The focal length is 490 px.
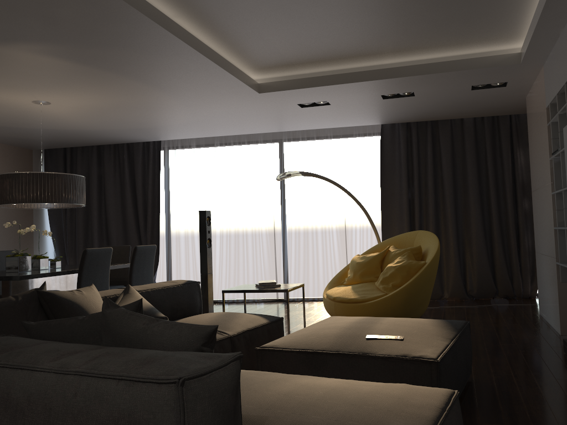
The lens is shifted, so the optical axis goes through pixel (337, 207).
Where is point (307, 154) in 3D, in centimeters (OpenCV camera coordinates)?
(-46, -82, 746)

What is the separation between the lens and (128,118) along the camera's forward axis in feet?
19.4

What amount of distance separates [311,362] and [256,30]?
2694mm

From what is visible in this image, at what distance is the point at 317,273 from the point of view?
730cm

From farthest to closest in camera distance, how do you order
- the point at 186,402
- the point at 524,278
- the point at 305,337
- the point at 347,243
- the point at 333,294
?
the point at 347,243 → the point at 524,278 → the point at 333,294 → the point at 305,337 → the point at 186,402

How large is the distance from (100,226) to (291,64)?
467 centimetres

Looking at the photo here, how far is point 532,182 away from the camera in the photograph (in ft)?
18.2

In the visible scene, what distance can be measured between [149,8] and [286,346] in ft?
7.84

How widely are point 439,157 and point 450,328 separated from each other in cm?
419

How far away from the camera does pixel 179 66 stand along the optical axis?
418 cm

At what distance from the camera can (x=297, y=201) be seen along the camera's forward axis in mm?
7405

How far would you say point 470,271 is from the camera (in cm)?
677

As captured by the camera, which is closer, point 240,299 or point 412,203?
point 412,203

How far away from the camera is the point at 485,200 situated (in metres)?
6.79

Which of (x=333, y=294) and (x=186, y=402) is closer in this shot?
(x=186, y=402)

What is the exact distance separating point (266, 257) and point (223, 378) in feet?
20.4

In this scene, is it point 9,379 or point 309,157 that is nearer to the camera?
point 9,379

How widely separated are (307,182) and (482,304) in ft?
10.00

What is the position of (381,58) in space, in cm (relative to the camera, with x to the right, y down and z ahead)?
(44, -145, 473)

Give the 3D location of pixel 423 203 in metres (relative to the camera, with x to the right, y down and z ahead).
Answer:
(1.23, -0.05, 6.89)

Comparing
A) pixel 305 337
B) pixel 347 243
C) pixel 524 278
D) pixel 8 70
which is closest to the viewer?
pixel 305 337

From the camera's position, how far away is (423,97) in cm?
550

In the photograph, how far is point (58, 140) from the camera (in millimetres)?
7023
